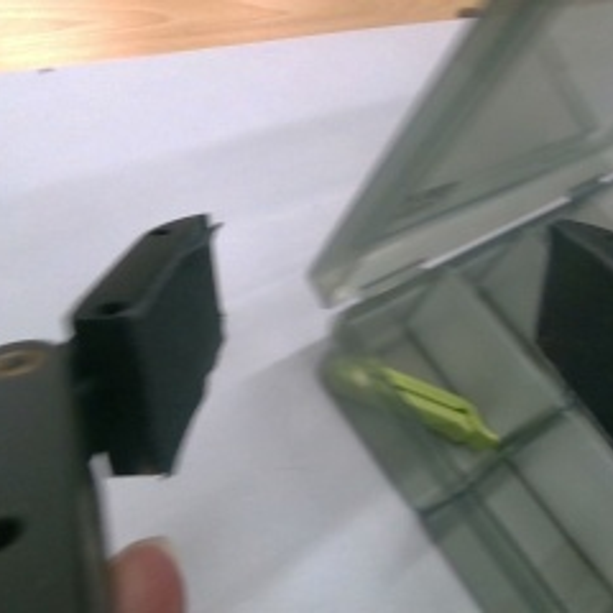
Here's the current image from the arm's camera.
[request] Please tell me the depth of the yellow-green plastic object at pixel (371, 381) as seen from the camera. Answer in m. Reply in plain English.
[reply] Looks like 0.170m.
